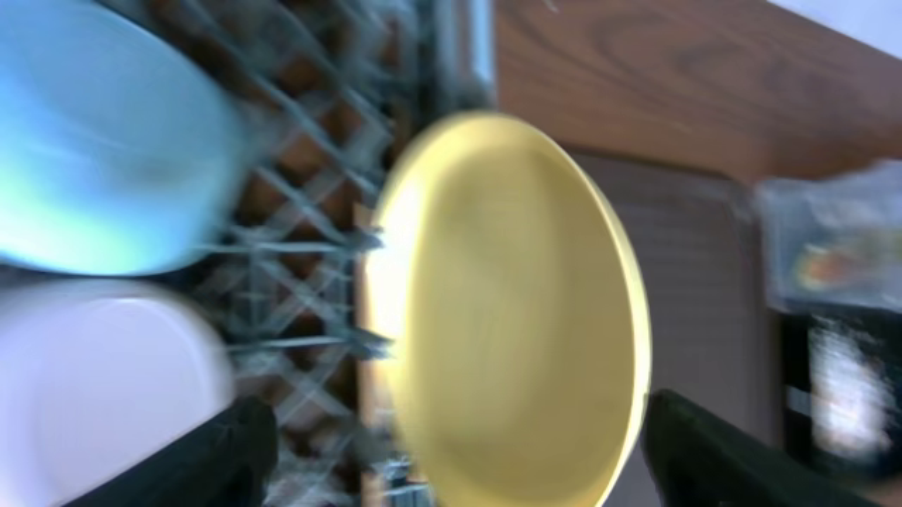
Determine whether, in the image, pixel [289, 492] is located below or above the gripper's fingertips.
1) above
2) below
2
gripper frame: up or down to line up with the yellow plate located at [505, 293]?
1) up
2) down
2
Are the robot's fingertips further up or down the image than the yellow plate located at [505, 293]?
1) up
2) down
2
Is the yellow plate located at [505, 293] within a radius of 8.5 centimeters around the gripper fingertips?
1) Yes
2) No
2
